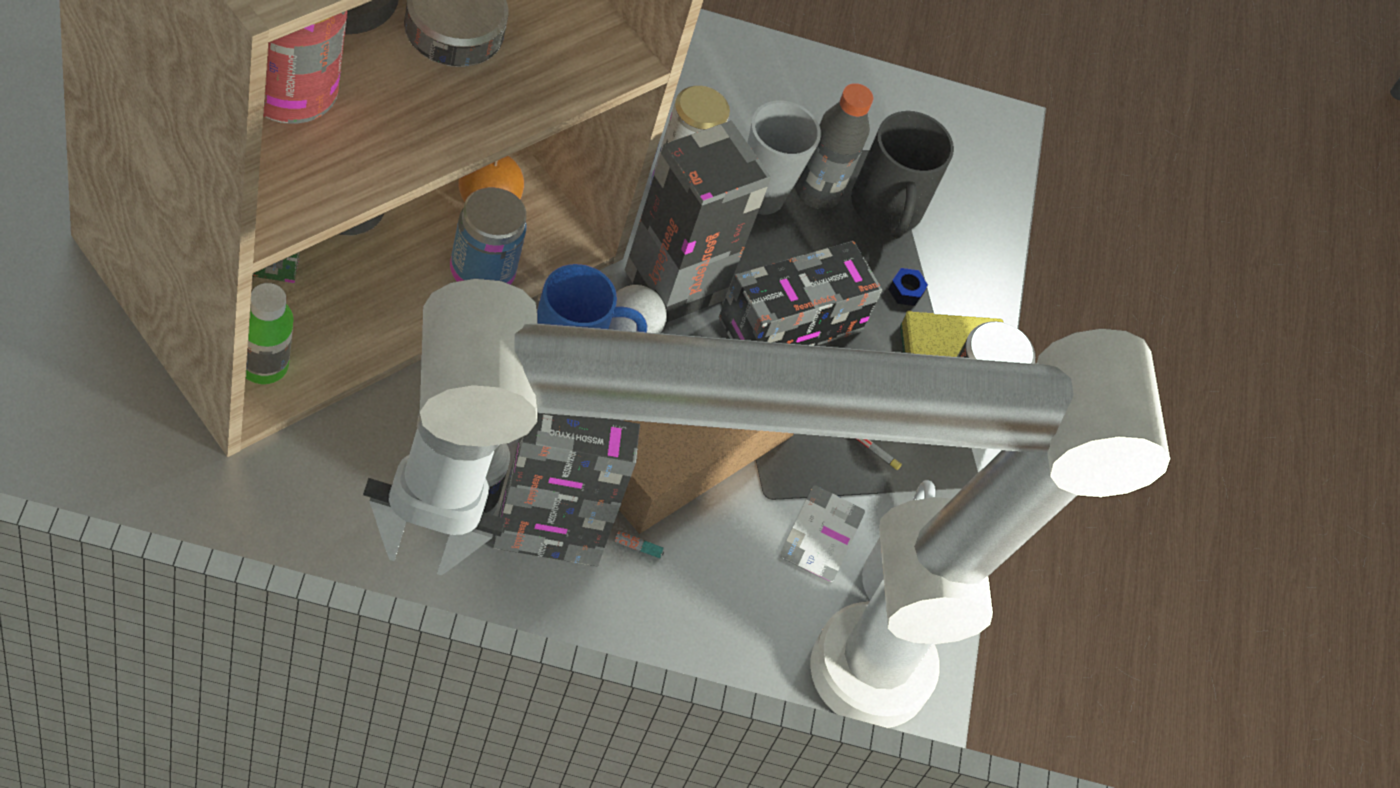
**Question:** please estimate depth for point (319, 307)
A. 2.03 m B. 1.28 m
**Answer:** A

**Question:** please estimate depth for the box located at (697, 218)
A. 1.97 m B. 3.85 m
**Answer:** A

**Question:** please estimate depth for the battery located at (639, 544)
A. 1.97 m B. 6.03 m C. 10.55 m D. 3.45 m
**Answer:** A

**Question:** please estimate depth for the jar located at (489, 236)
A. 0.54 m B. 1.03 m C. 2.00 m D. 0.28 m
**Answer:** C

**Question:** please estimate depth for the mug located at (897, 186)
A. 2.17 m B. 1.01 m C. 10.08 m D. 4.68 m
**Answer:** A

